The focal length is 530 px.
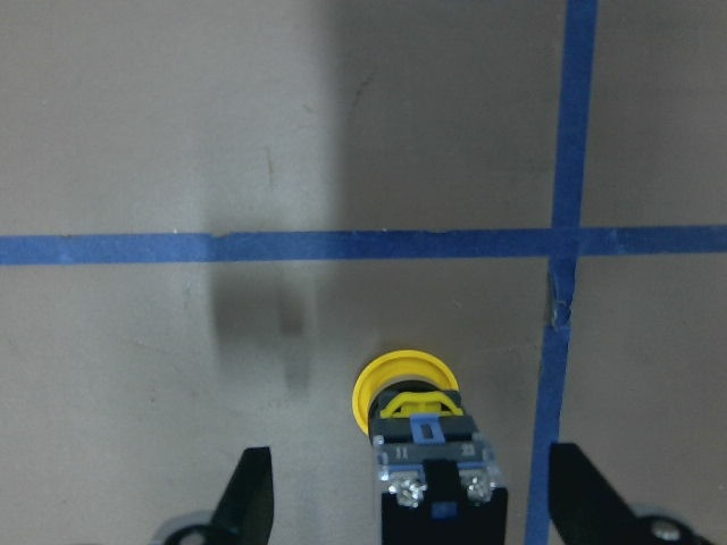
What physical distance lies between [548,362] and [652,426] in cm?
5.3

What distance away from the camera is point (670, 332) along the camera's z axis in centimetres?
19.7

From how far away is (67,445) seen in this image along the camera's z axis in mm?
196

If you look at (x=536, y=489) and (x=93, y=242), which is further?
(x=536, y=489)

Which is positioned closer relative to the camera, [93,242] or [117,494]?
[93,242]

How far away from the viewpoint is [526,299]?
19.1cm

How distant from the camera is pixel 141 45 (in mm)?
162

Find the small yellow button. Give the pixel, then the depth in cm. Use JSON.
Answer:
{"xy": [431, 455], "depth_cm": 13.2}

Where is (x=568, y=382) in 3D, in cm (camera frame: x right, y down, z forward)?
(7.6, 4.2, 20.0)

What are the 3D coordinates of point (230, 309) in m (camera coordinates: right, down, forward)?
(-0.049, 0.013, 0.186)

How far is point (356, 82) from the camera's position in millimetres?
168

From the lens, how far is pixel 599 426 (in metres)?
0.21

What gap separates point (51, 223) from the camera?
17.5 cm

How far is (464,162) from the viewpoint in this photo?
6.96 inches

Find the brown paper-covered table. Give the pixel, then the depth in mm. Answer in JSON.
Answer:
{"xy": [172, 136], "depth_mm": 170}

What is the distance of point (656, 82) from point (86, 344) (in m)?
0.21

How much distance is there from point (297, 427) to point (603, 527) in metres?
0.12

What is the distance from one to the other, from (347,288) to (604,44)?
0.12 meters

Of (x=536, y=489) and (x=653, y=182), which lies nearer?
(x=653, y=182)
